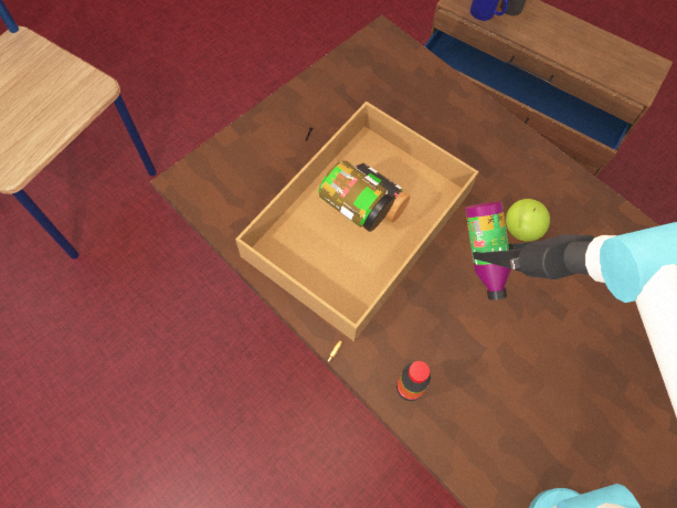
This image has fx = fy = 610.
1. How far is the jar near 356,196 from where the picture was taken, in m? Tell me briefly.
Maybe 1.038 m.
2. How far is the bottle near 488,241 from where the picture was taken, in m? Tell me briefly.
Maybe 0.943 m.
3. How far is the point at 243,101 from where the picture was taken, in m? Tell me briefly.
Maybe 2.283 m.
4. How far is the point at 356,281 from where the picture was taken, in m? Tell me briefly.
Maybe 1.107 m.
